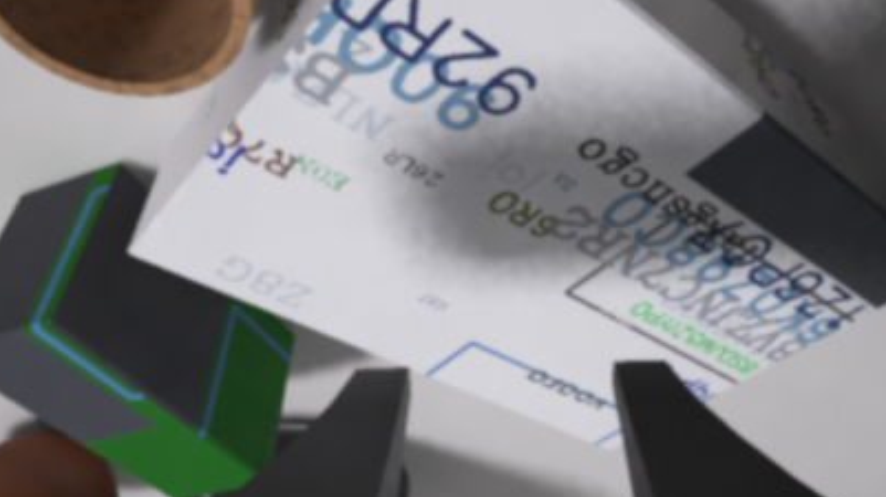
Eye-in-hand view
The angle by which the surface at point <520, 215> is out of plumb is 90°.
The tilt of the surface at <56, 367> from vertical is 90°.
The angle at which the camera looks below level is 41°.
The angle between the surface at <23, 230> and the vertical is 0°.
